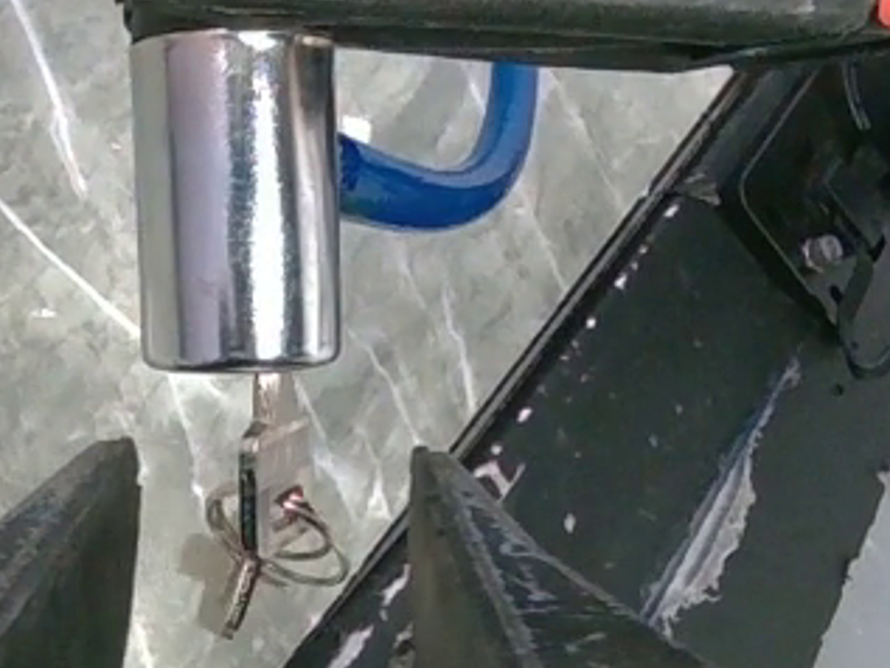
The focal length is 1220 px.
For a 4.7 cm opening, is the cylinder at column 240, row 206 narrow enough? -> yes
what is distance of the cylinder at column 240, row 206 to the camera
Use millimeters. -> about 138 mm
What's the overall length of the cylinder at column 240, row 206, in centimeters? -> about 3.9 cm
